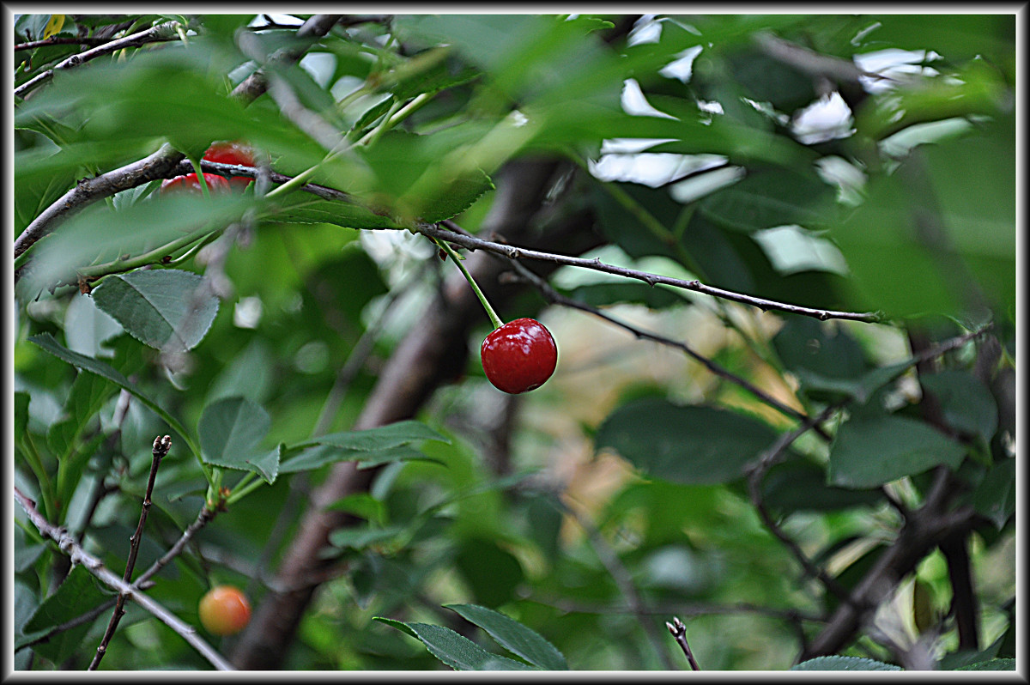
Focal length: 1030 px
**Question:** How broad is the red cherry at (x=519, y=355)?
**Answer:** 18mm.

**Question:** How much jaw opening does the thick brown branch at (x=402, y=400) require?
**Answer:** 21mm.

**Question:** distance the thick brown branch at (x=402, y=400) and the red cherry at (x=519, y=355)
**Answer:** 190mm.

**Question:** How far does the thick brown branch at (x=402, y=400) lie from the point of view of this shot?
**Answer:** 448mm.

